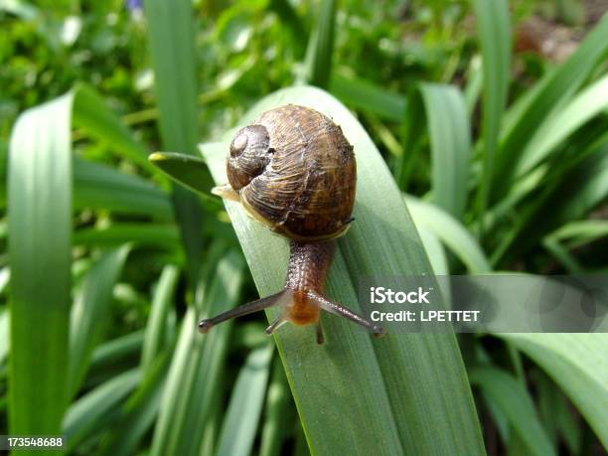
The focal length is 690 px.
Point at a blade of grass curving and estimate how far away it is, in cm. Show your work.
Pixel: (41, 267)
Edge pixels: (29, 452), (47, 103)
Apparent size = √((47 - 29)² + (452 - 103)²) = 349 px
Physical size ≈ 10.0 cm
Distance from the camera = focal length × physical size / apparent size = 690 × 10.0 / 349 = 19.8 cm
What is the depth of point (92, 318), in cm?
24.9
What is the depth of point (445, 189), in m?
0.252
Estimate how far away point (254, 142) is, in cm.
18.1
